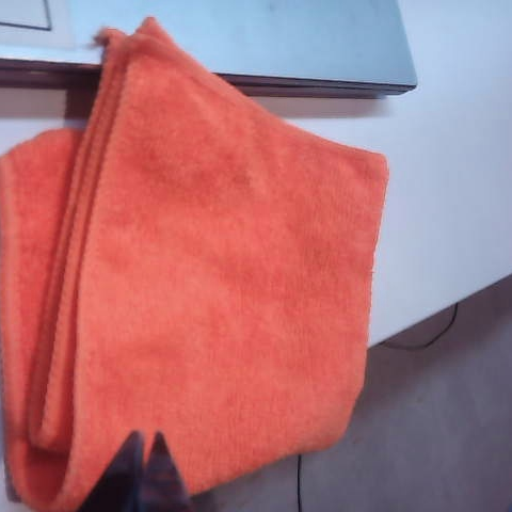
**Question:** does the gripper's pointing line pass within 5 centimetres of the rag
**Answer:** Yes.

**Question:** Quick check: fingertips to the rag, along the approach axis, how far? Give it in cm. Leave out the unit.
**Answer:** 10.0

